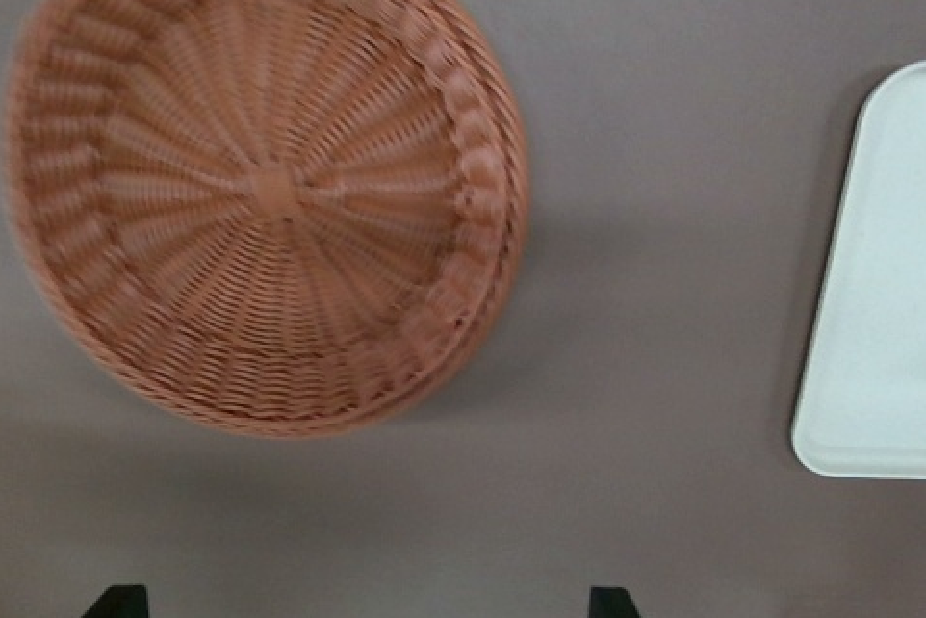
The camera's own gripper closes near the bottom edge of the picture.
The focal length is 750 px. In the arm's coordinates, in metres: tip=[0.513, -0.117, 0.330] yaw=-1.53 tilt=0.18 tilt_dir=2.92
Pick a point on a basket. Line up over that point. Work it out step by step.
Basket: at (264, 131)
Going straight down, the gripper lands at: (431, 272)
Gap right in the image ≈ -0.098 m
Gap up in the image ≈ 0.083 m
Image right, in the arm's axes = (cos(yaw), sin(yaw)) = (cos(-1.53), sin(-1.53)) = (0.041, -0.999)
Image up, in the arm's axes = (-sin(yaw), cos(yaw)) = (0.999, 0.041)
Move = gap right × image right + gap up × image up = -0.098 × (0.041, -0.999) + 0.083 × (0.999, 0.041) = (0.079, 0.101) m
Goal = tip + move = (0.513, -0.117) + (0.079, 0.101) = (0.592, -0.016) m
Length of the move = √(0.079² + 0.101²) = 0.128 m
Lined up to begin with (within 0.02 m)? 0.128 ≥ 0.02, so no
